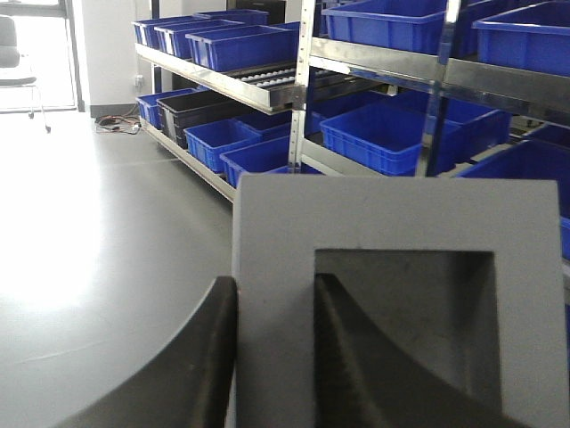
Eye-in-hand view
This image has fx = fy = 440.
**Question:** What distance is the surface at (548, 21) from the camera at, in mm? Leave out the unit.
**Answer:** 1209

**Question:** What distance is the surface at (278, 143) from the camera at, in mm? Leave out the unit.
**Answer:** 2374

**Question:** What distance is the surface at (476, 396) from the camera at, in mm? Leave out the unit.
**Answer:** 125

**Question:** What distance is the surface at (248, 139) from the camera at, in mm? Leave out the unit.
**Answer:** 2453

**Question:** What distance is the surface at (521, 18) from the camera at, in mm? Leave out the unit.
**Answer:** 1156

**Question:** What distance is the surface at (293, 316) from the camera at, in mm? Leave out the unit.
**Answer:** 108

